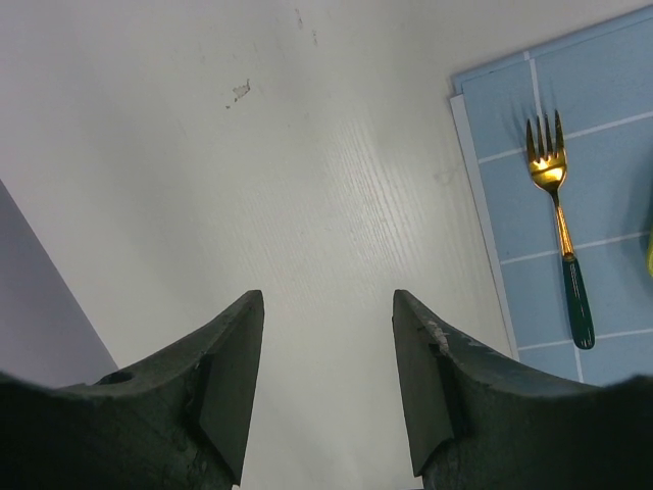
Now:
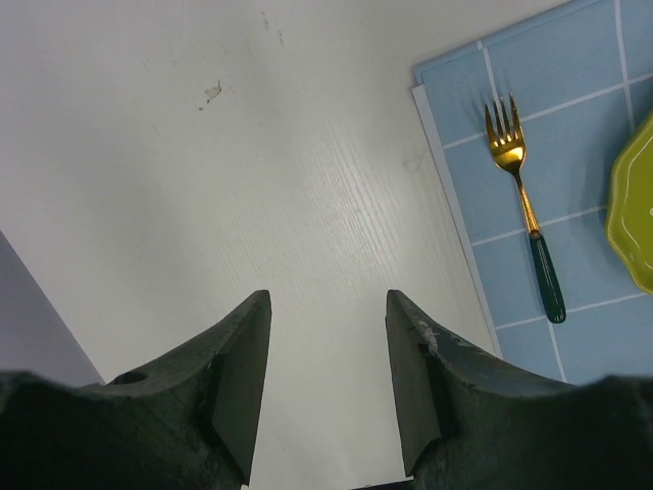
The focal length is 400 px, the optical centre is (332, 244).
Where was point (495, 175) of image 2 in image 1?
[531, 193]
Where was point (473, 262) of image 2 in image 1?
[500, 281]
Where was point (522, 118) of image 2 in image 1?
[566, 136]
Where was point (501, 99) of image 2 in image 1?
[545, 115]
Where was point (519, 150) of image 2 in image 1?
[560, 170]
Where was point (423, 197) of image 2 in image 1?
[453, 211]
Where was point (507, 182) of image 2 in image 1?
[544, 201]
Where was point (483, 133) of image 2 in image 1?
[522, 149]
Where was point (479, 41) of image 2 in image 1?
[526, 51]
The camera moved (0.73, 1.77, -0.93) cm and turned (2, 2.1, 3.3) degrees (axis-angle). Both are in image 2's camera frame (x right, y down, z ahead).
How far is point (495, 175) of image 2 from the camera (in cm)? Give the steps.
Same point in image 1: (531, 193)
Lens distortion: small
Corrected for the turn = (531, 193) rotated by (-2, -2.1, -3.3) degrees = (509, 197)
Parallax in y = 197 - 175 = 22 px
Pixels from centre = 197 - 244 = -47 px
Depth = (focal length * move down - pixels from centre * move ahead) / parallax = (400 * 1.77 - (-47) * (-0.93)) / 22 = (708 - 43.71) / 22 = 664.29 / 22 = 30.2 cm
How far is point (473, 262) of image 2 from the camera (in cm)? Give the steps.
Same point in image 1: (500, 281)
Lens distortion: small
Corrected for the turn = (500, 281) rotated by (-2, -2.1, -3.3) degrees = (486, 285)
Parallax in y = 285 - 262 = 23 px
Pixels from centre = 285 - 244 = 41 px
Depth = (focal length * move down - pixels from centre * move ahead) / parallax = (400 * 1.77 - 41 * (-0.93)) / 23 = (708 - (-38.13)) / 23 = 746.13 / 23 = 32.4 cm
